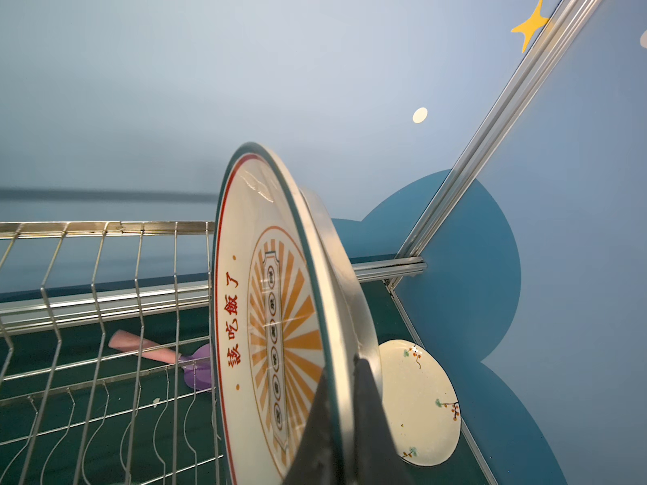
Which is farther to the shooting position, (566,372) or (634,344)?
(566,372)

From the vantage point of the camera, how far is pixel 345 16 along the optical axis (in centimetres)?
29.1

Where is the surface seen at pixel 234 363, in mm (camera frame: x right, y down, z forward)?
(-66, 84, 216)

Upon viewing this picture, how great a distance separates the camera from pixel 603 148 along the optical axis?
36.4 cm

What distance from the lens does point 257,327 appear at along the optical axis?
0.189 m

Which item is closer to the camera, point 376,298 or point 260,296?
point 260,296

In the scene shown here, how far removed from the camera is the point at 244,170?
0.523 ft

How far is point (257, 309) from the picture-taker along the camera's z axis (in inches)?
7.33

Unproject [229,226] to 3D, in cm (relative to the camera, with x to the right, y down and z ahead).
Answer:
(-6.7, -1.2, 19.9)

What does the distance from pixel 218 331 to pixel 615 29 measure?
0.603 metres

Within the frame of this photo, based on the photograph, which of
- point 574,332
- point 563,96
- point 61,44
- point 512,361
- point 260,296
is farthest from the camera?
point 512,361

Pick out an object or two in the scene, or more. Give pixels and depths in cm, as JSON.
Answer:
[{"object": "sunburst plate", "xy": [273, 336], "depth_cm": 16.4}]

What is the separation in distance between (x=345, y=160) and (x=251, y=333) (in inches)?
12.44

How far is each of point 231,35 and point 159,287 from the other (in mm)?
360

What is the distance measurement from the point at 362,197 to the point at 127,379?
463mm

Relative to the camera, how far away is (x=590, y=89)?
36.8 cm

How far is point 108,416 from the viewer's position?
0.400m

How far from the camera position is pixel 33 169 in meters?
0.304
